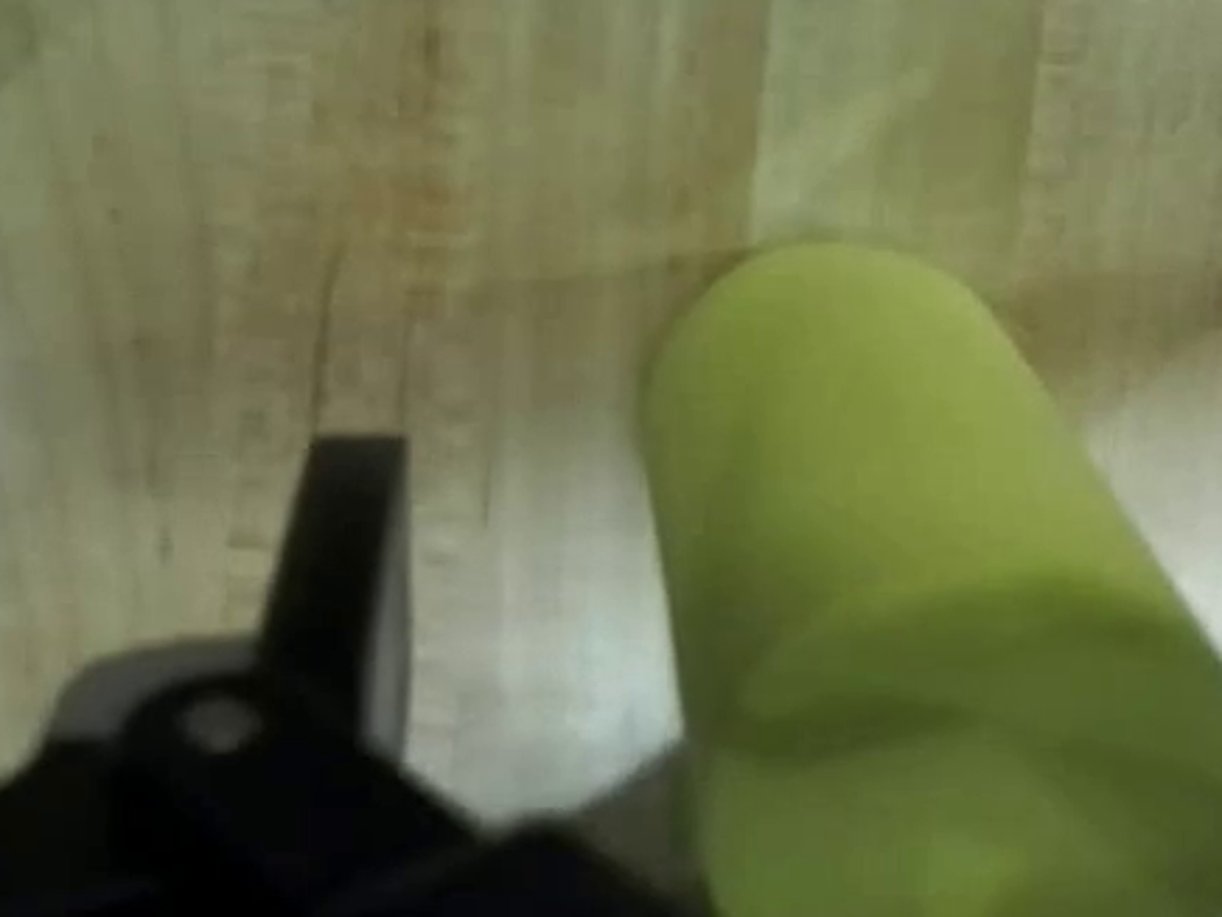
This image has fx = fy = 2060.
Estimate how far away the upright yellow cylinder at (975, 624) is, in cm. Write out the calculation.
True span ≈ 3.5 cm
Edge pixels: (675, 659), (1184, 600)
Span in the image = √((1184 - 675)² + (659 - 600)²) = 512 px
Distance = focal length × true span / span in the image = 2060 × 3.5 / 512 = 14.1 cm
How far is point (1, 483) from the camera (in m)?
0.21
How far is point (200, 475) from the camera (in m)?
0.21
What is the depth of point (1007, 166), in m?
0.20
